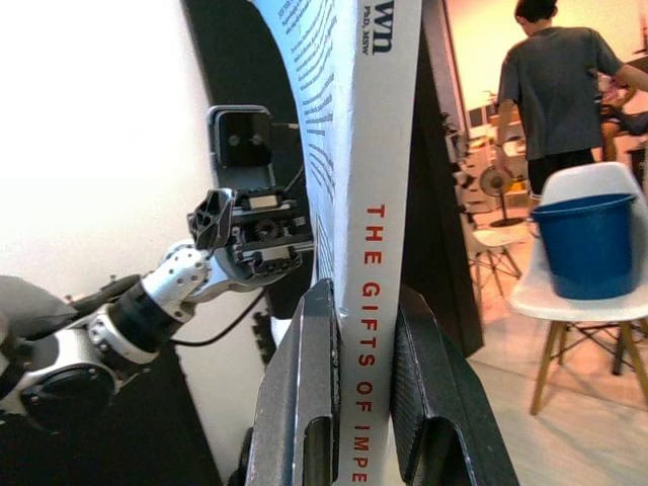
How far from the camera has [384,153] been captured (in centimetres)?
6.8

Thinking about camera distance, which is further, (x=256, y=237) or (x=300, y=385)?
(x=256, y=237)

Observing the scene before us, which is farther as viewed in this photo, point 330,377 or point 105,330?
point 105,330

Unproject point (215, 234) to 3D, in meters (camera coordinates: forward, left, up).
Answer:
(0.258, 0.067, 0.001)

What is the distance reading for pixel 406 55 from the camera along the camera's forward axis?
6.4cm

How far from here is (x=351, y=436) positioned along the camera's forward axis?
8.9 centimetres

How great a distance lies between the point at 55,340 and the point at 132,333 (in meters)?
0.060

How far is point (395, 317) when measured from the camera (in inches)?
3.07

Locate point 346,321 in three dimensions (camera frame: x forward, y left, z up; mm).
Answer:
(78, -5, -16)

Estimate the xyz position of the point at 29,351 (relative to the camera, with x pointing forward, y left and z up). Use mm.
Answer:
(321, 229, -90)

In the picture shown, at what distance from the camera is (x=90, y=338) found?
34.8 centimetres

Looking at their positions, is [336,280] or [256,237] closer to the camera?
[336,280]

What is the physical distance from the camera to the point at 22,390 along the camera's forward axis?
0.310 metres

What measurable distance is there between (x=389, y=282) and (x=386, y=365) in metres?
0.018

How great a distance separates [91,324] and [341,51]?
0.367 meters

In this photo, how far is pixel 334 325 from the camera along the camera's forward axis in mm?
80

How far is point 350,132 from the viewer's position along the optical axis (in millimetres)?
67

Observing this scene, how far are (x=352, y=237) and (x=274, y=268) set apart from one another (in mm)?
206

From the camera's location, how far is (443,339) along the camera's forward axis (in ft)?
0.249

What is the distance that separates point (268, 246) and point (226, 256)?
0.139 ft

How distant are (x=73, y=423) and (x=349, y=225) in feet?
1.215
